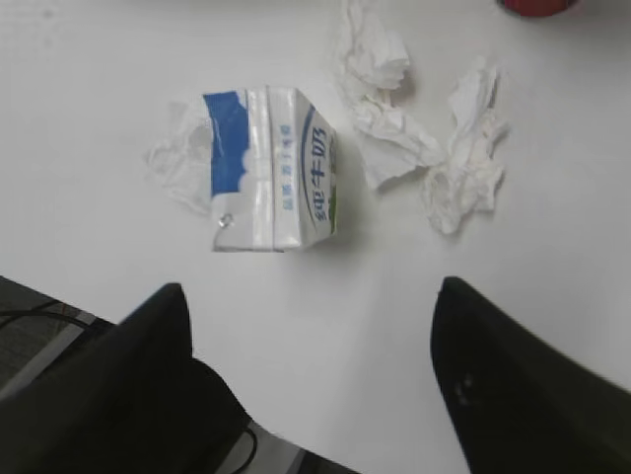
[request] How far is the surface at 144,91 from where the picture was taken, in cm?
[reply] 30.4 centimeters
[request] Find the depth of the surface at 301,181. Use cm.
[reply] 18.9 centimeters
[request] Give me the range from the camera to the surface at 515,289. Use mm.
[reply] 271 millimeters
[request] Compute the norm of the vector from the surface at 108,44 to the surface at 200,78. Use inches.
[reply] 2.5 inches
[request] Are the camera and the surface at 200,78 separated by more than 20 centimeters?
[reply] yep
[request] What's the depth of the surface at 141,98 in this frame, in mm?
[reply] 304 millimeters
